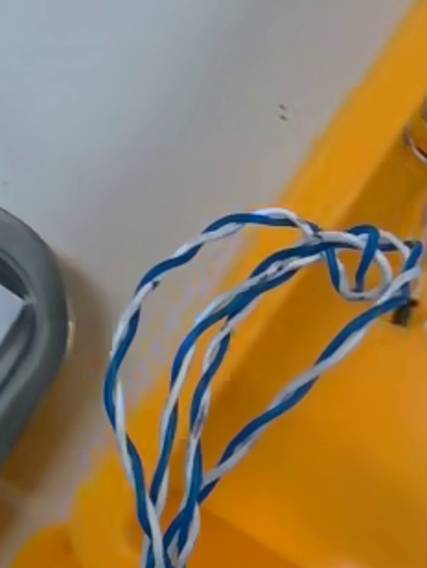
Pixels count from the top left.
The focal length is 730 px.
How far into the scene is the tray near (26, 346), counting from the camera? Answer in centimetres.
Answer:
about 25.0 centimetres
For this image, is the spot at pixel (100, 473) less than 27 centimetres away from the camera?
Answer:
yes
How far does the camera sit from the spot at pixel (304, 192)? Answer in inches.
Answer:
about 8.1 inches
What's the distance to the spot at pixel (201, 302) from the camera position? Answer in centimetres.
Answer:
about 27.0 centimetres
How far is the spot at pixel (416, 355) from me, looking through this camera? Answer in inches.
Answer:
about 10.9 inches
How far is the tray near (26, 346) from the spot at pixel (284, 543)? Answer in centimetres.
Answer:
about 12.6 centimetres
